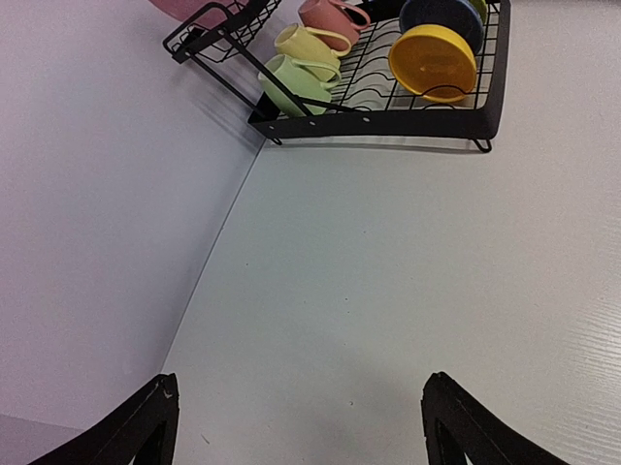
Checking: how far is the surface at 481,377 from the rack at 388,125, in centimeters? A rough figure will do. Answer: 29 centimeters.
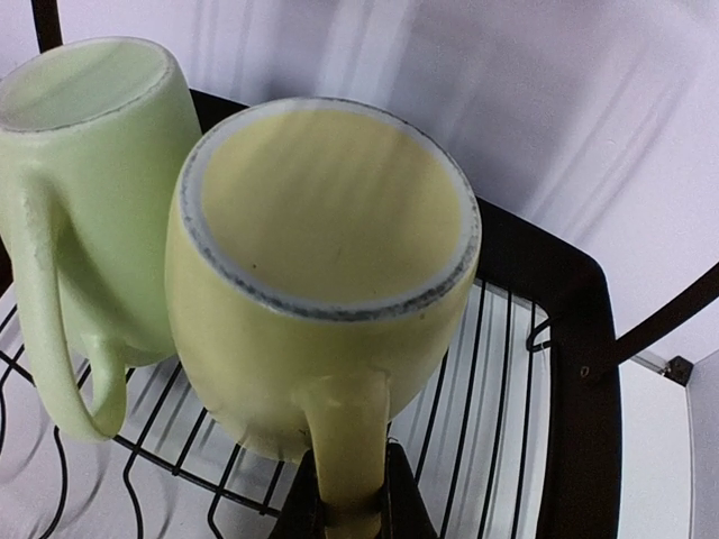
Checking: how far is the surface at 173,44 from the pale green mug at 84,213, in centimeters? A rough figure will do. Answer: 20 centimeters.
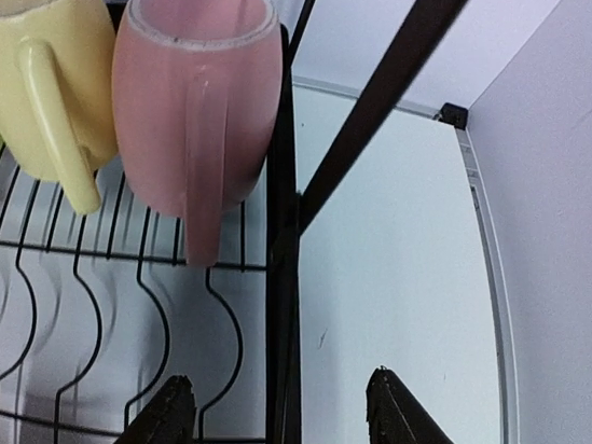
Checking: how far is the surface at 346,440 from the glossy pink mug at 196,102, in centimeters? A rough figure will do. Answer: 19 centimeters.
